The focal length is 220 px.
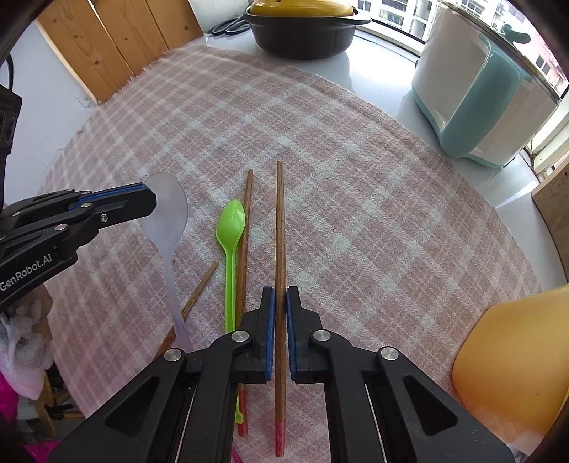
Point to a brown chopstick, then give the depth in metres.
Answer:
(280,221), 0.157 metres

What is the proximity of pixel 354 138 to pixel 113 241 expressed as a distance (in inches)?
10.19

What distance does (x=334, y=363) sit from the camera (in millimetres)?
63

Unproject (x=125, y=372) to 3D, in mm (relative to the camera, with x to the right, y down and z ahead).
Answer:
(-148, 130, 140)

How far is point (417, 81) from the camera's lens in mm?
171

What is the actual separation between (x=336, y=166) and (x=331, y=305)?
0.112 metres

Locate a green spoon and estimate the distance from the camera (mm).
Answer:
(231,224), 159 mm

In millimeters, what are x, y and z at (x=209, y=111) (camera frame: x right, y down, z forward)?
(-80, -142, 210)

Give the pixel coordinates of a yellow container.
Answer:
(516, 356)

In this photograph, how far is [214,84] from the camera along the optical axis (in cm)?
22.6

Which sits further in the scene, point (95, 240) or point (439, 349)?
point (95, 240)

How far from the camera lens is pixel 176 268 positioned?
164 mm

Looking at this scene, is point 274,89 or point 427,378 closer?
point 427,378

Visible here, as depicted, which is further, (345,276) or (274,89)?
(274,89)

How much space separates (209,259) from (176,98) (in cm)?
23.0

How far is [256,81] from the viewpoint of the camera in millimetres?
218

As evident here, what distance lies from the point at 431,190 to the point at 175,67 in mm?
416

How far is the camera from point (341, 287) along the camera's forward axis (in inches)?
5.87

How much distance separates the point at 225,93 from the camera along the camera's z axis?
0.217 meters

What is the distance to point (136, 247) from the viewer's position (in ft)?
0.566
